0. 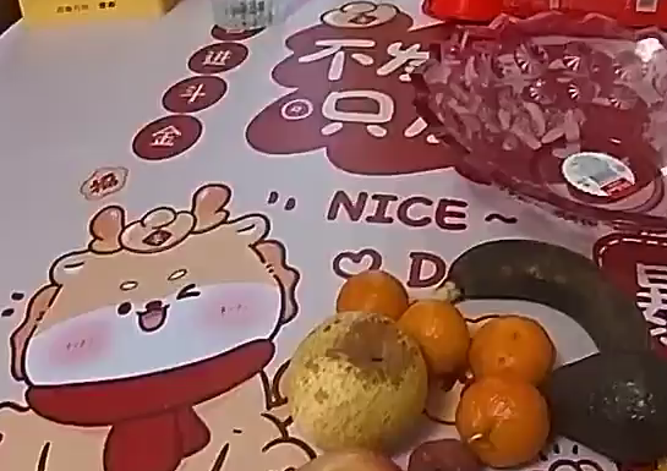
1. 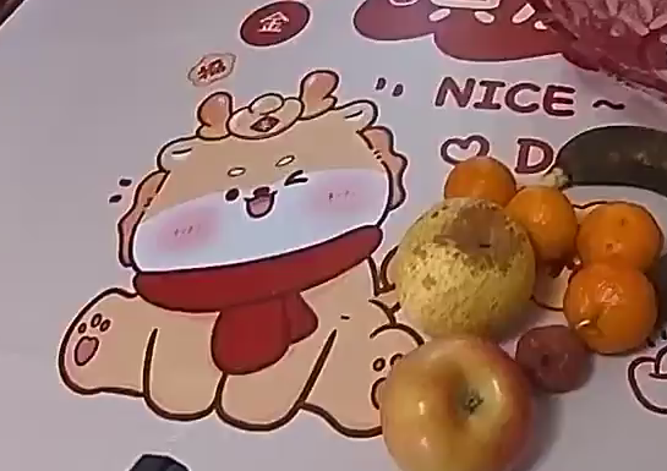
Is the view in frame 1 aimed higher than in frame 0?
no
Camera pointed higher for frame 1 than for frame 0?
no
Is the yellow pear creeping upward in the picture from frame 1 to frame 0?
no
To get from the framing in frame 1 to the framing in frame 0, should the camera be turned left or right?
right
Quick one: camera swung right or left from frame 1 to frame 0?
right
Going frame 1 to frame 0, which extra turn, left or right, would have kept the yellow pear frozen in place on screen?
left
